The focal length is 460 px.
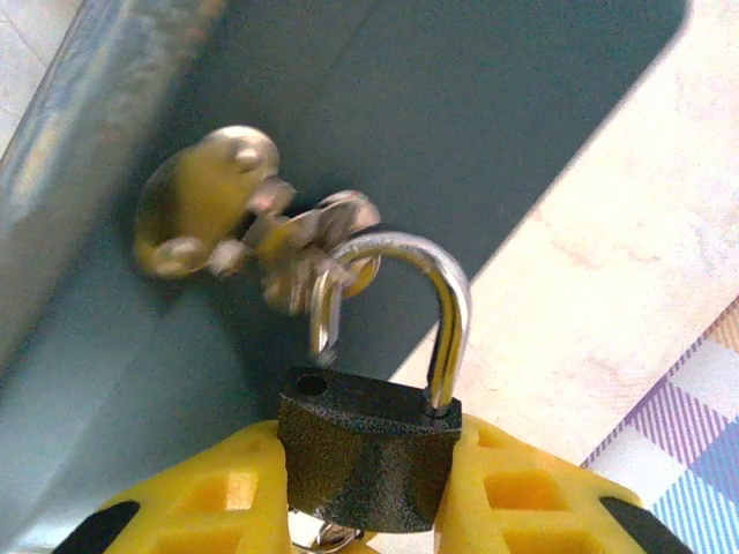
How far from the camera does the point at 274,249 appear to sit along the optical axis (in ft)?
0.25

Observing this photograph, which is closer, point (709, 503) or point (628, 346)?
point (628, 346)

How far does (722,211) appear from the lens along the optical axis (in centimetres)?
48.3

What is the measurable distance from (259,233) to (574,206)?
13.33 inches

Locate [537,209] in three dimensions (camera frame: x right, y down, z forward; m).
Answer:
(0.130, -0.051, 0.336)

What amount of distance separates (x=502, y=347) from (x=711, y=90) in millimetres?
276

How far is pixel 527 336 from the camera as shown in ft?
1.34

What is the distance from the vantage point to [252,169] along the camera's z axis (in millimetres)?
73

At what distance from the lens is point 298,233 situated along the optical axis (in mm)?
77

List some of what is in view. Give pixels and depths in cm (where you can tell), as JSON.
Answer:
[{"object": "dark box", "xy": [463, 104]}, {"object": "dark padlock", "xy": [367, 456], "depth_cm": 7.5}]

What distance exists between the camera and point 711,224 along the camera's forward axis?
0.48 metres

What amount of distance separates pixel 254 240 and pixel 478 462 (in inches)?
2.04

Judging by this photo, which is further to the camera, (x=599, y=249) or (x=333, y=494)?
(x=599, y=249)

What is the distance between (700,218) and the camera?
1.531ft

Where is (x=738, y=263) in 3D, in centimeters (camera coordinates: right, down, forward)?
(47.5, -1.9, 56.7)

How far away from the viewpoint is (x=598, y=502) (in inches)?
2.41

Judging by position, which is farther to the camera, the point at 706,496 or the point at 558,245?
the point at 706,496

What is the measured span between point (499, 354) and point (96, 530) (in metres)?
0.38
